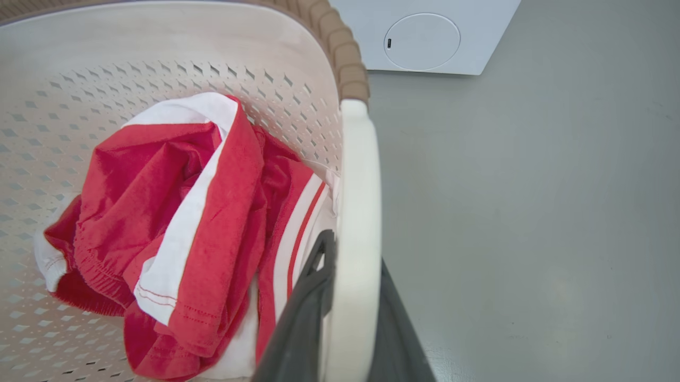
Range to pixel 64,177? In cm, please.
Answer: 19.9 cm
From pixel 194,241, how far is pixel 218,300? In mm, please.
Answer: 33 mm
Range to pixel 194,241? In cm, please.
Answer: 13.3 cm
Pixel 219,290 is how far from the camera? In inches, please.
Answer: 5.3 in
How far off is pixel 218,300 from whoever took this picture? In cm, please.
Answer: 13.5 cm
